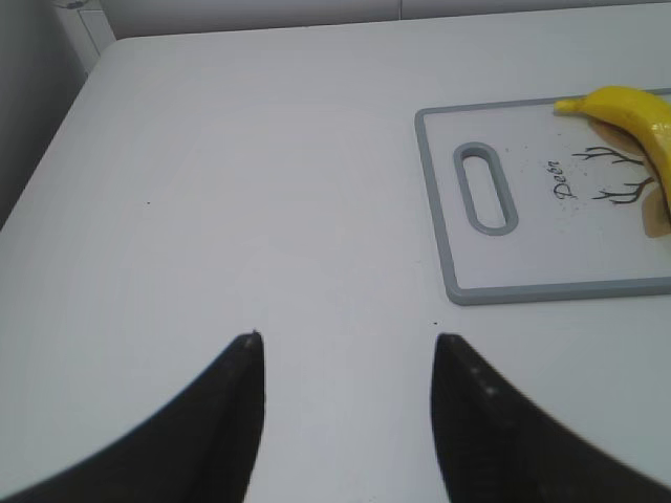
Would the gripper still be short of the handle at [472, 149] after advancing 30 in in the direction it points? No.
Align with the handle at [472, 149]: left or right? Right.
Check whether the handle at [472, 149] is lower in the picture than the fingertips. No.
